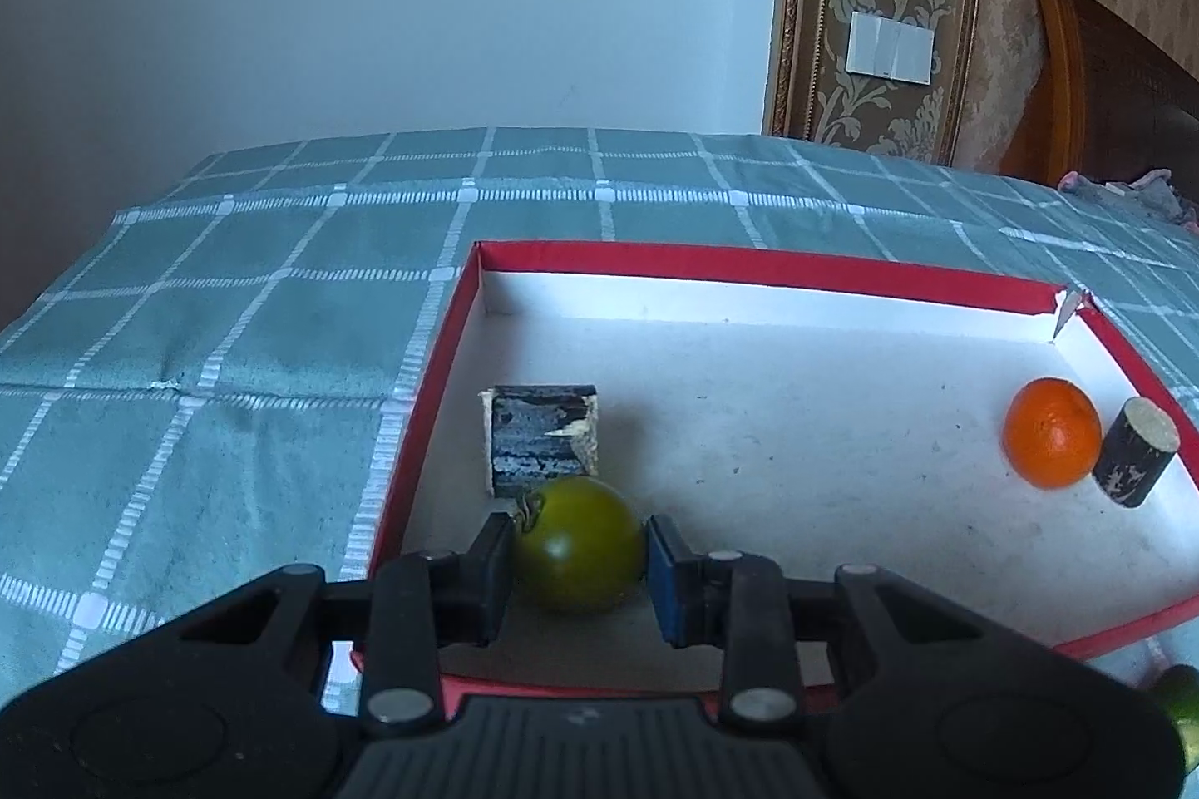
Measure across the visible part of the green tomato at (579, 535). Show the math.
Actual size ≈ 3.4 cm
Endpoints: (579, 475), (579, 614)
Apparent size = 614 - 475 = 139 px
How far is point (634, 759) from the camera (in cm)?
5.2
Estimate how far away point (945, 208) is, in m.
0.443
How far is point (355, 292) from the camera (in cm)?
29.3
